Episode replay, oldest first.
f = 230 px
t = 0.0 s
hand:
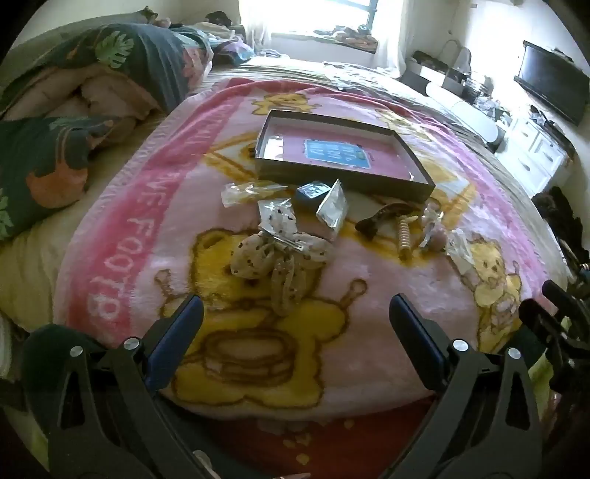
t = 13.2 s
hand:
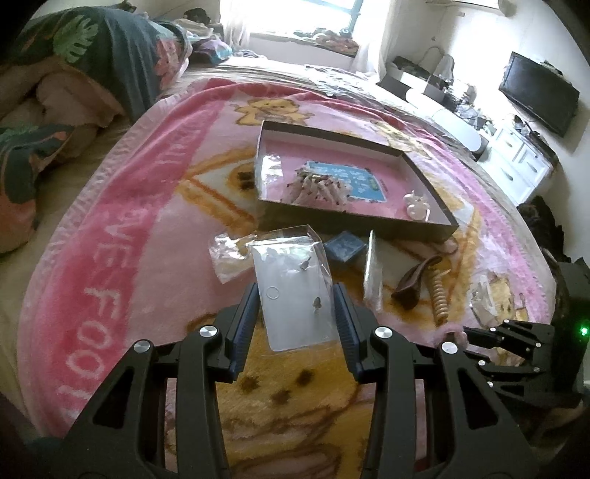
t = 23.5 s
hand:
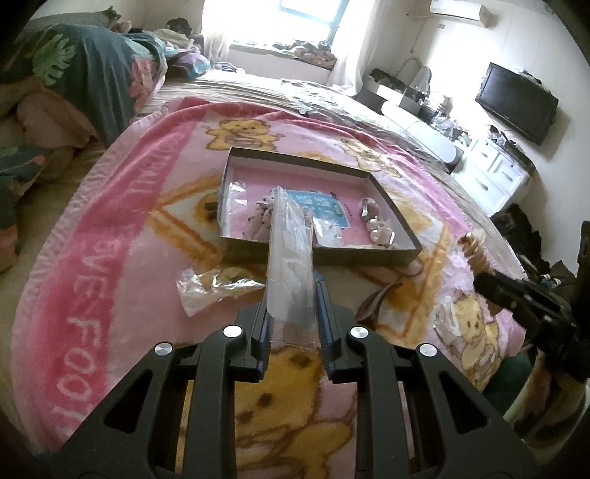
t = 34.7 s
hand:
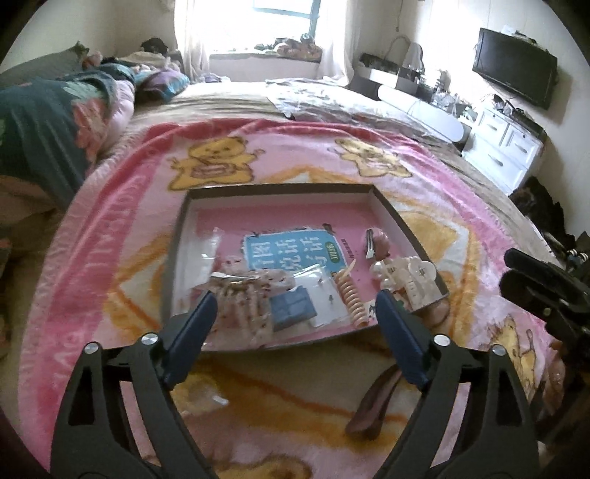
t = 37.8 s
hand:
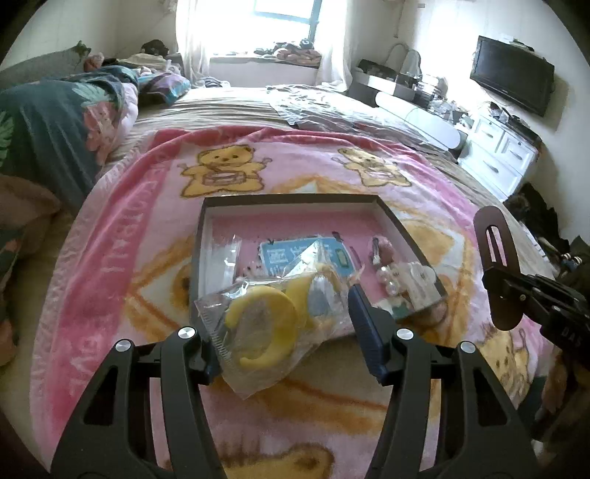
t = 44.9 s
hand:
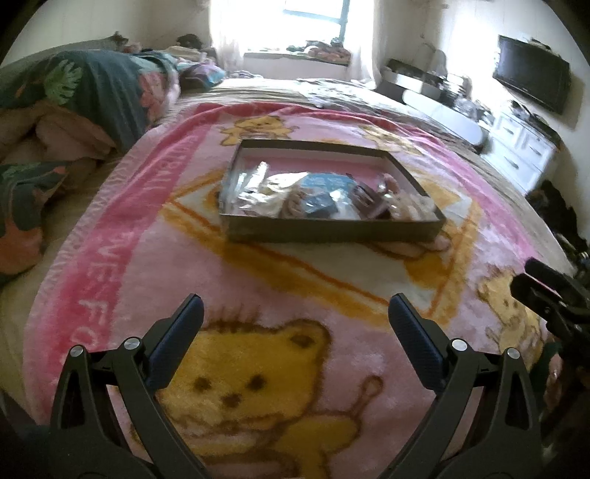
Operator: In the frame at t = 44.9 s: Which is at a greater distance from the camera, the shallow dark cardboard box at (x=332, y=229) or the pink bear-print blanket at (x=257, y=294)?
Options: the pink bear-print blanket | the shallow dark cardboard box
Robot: the shallow dark cardboard box
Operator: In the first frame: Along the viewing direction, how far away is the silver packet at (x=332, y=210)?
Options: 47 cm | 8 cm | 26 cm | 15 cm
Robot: 26 cm
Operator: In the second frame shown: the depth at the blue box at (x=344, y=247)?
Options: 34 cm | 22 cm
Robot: 22 cm
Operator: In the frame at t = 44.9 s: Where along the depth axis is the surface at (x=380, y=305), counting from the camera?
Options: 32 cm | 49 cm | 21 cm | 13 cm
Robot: 21 cm
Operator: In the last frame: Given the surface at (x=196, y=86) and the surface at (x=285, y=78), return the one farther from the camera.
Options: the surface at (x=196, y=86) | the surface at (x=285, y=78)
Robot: the surface at (x=285, y=78)
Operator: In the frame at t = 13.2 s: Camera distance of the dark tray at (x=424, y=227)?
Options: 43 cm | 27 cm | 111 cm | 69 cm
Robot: 27 cm
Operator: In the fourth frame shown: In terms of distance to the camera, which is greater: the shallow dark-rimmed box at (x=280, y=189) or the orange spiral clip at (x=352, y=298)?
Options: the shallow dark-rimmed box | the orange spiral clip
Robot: the shallow dark-rimmed box
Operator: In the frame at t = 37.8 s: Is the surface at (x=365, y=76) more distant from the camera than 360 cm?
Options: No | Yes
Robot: No
